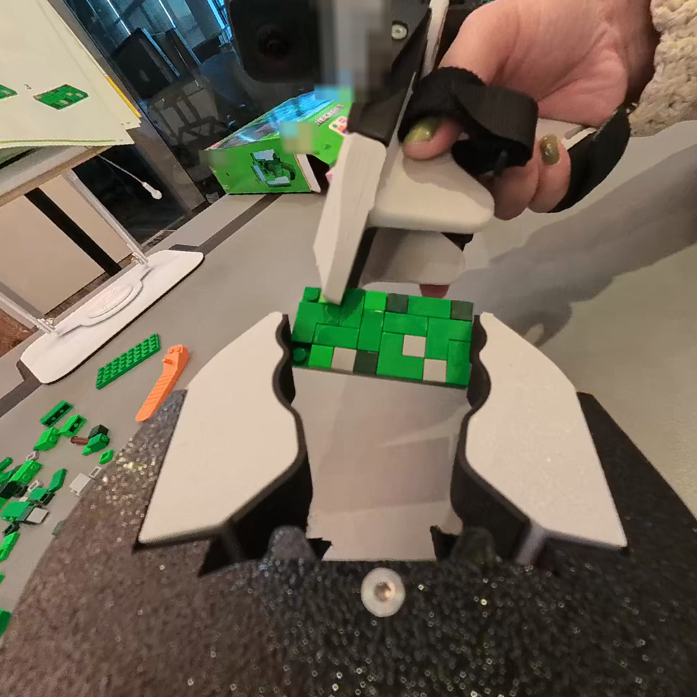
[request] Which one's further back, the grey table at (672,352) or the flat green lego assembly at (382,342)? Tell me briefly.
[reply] The grey table, it's more distant.
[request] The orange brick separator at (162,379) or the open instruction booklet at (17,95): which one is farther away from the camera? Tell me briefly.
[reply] It would be the open instruction booklet.
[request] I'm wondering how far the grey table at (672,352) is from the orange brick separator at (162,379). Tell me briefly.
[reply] It's about 13.5 inches.
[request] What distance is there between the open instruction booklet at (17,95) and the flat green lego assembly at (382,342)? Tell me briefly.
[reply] About 18.5 inches apart.
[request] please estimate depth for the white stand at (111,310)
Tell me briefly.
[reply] I'd say 18.7 inches.
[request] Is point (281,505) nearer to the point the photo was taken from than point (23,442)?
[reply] Yes.
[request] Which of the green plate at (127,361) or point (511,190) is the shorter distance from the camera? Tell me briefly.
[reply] That would be point (511,190).
